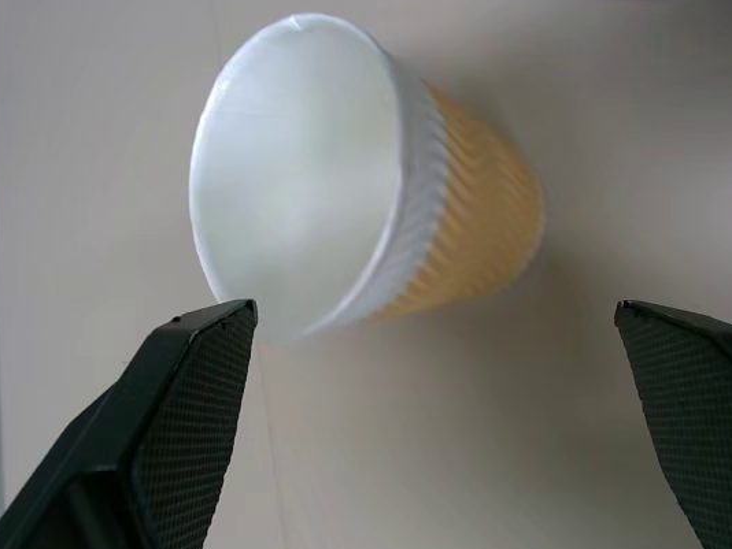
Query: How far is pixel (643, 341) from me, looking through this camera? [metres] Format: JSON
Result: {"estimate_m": 0.095}
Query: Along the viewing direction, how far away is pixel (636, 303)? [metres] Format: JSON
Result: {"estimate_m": 0.100}
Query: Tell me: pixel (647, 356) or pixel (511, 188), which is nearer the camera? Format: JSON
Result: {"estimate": "pixel (647, 356)"}
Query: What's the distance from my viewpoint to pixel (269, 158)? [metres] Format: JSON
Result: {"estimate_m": 0.152}
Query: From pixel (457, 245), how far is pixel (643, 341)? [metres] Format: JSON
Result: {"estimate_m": 0.049}
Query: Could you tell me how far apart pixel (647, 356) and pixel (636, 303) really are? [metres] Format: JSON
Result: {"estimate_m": 0.011}
